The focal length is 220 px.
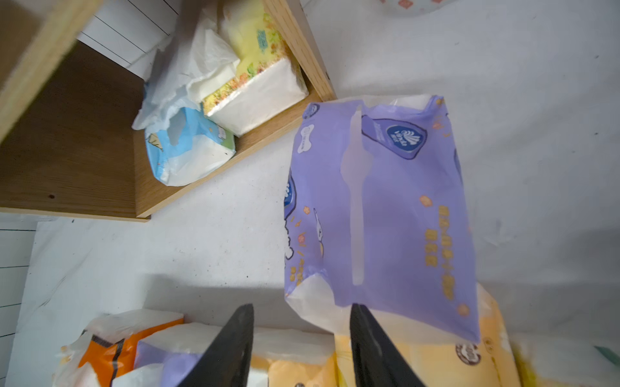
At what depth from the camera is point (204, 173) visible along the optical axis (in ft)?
0.795

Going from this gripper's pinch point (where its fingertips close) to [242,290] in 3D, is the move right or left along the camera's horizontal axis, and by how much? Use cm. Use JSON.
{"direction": "left", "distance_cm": 6.5}

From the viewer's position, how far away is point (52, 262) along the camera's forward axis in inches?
18.02

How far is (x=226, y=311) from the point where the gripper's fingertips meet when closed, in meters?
0.177

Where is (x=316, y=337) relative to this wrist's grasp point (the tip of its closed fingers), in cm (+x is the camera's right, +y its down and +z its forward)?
(1.0, 6.1, 8.6)

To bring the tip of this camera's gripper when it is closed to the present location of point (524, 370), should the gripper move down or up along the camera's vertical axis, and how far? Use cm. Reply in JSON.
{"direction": "down", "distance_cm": 4.0}

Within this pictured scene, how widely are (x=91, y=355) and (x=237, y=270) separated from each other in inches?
5.71

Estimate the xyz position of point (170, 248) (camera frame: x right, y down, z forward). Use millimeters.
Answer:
(-181, 70, 295)

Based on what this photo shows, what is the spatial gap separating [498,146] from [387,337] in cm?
15.9

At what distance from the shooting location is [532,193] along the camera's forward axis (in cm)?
14.3

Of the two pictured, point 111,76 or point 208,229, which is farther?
point 111,76

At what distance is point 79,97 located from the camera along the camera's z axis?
0.303 metres

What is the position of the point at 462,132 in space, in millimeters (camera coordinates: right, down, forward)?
(123, -44, 167)

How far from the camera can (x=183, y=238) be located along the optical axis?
0.287m

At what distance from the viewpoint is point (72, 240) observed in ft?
1.430

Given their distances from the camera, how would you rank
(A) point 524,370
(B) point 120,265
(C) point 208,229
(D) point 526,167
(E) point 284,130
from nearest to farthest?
(A) point 524,370 → (D) point 526,167 → (E) point 284,130 → (C) point 208,229 → (B) point 120,265

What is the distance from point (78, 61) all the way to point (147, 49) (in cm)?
15.8

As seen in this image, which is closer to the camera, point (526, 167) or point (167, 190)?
point (526, 167)

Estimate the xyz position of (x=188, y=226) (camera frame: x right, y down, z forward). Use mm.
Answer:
(-153, 40, 287)

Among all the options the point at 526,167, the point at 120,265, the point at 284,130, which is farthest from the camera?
the point at 120,265

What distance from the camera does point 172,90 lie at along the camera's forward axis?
0.188 meters

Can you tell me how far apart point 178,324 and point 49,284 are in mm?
425

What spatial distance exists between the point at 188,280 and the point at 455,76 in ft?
1.115

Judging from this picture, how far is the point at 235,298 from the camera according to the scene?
0.761ft

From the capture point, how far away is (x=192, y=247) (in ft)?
0.905

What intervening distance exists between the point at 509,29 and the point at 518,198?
0.124 meters

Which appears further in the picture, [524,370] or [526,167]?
[526,167]
